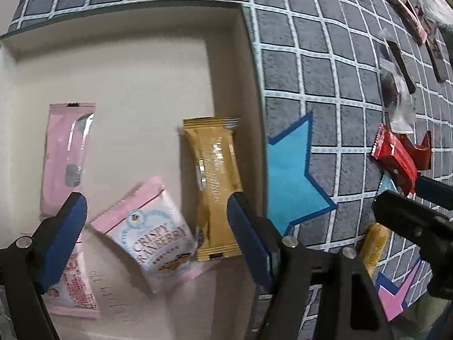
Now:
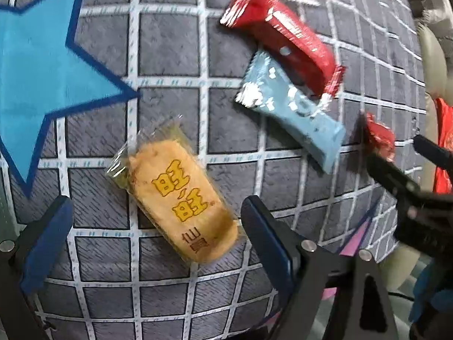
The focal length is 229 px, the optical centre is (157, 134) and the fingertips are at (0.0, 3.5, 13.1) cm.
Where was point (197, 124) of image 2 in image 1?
[357, 220]
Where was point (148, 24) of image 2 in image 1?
[344, 161]
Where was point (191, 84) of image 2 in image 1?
[358, 198]
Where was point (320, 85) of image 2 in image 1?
[408, 188]
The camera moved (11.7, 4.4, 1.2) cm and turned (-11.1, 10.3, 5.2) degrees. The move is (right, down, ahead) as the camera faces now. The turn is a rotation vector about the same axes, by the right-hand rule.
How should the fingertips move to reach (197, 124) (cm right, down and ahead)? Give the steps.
Same point in image 1: (357, 220)
Lens distortion: too large to triangulate
Depth: about 16.0 cm
Right of the camera = (x - centre x) * depth / focal length = (197 - 157) * 16.0 / 229 = 2.8 cm
Down from the camera = (y - centre y) * depth / focal length = (124 - 134) * 16.0 / 229 = -0.7 cm
Offset = (right, down, depth) - fingertips = (2.8, -0.7, 16.0) - (0.0, 3.5, 13.1) = (2.8, -4.2, 2.9) cm
Between the fingers? no
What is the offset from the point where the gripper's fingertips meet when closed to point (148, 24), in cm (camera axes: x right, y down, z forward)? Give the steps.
Same point in image 1: (344, 161)
Lens distortion: too large to triangulate
Depth: about 15.2 cm
Right of the camera: about -0.6 cm
Down from the camera: about -8.0 cm
Offset = (right, down, depth) - fingertips = (-0.6, -8.0, 15.2) - (0.0, 3.5, 13.1) = (-0.6, -11.5, 2.1) cm
Between the fingers? no
